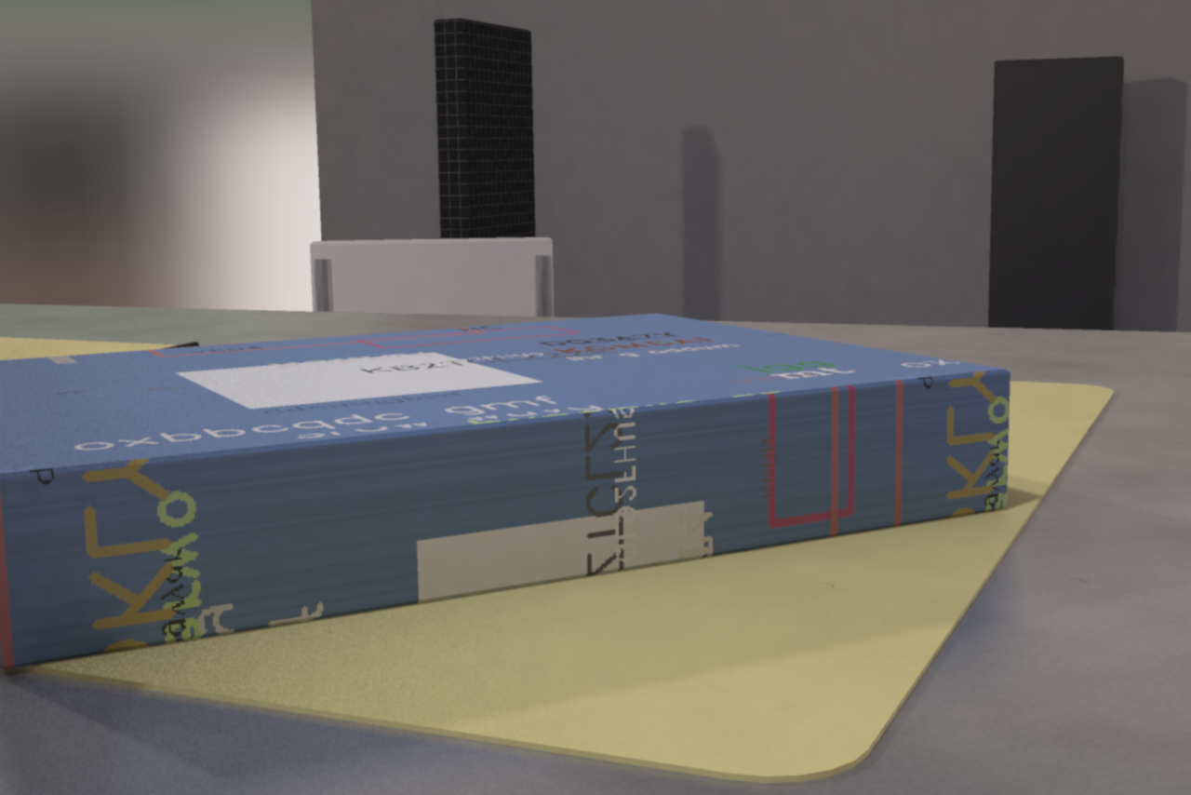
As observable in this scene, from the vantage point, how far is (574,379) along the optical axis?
336 millimetres

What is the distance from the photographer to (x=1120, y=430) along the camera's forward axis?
0.447m

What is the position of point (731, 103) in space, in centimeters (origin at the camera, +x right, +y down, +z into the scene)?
(41.0, -88.4, 465.0)

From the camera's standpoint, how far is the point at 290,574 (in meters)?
0.268

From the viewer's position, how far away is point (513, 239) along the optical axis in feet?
8.805

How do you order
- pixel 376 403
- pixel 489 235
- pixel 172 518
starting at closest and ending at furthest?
pixel 172 518, pixel 376 403, pixel 489 235

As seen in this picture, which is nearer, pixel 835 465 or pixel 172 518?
pixel 172 518

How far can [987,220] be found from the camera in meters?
4.111

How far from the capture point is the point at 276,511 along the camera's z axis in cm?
26.5

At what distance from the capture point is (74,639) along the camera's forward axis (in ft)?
0.825

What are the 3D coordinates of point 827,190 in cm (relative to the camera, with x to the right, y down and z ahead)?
(66.9, -59.7, 445.0)

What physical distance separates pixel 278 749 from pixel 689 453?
115 mm

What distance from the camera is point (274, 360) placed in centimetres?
37.5

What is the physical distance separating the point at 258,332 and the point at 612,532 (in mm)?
470

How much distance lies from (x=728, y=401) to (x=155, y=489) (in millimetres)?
113

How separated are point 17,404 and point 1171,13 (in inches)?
150.53

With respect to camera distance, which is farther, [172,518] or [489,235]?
[489,235]

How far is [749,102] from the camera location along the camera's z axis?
4604mm

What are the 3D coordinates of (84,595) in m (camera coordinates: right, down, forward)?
(-0.083, 0.032, 0.251)

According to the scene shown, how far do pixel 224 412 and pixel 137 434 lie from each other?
0.081 feet

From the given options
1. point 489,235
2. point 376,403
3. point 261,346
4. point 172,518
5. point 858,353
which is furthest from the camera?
point 489,235

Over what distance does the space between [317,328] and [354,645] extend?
50.9 centimetres

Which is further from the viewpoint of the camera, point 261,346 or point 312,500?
point 261,346
